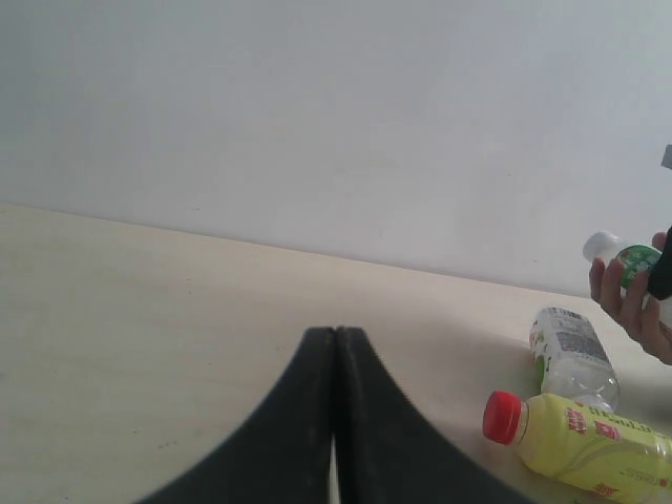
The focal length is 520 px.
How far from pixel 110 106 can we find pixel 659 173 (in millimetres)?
722

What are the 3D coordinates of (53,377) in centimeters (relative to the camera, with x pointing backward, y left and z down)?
(-39.9, 21.5, 11.4)

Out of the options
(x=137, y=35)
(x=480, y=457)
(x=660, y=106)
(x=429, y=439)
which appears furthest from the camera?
(x=660, y=106)

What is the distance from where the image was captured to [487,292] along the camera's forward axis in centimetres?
72.4

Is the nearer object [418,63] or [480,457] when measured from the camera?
[480,457]

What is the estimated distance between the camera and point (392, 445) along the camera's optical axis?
0.072 meters

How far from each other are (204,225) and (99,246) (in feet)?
0.436

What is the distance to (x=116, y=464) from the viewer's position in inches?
13.41

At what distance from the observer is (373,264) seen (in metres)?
0.728

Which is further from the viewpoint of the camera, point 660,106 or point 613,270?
point 660,106

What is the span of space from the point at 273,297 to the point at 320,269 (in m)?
0.106

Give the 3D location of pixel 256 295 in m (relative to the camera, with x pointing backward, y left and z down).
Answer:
(-0.573, 0.086, 0.074)

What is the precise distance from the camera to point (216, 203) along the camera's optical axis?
26.59 inches

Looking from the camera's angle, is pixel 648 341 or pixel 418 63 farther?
pixel 418 63

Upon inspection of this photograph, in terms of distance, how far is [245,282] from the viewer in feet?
1.950

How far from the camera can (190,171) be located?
65.4cm

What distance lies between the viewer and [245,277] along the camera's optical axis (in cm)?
60.4

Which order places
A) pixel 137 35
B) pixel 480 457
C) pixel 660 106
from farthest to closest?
pixel 660 106, pixel 137 35, pixel 480 457

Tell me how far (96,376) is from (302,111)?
0.374m

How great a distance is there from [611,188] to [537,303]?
189 mm

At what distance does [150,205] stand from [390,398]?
63.4cm

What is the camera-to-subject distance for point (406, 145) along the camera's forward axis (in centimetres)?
66.8

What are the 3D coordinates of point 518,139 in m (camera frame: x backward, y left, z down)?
(-0.677, -0.240, -0.117)
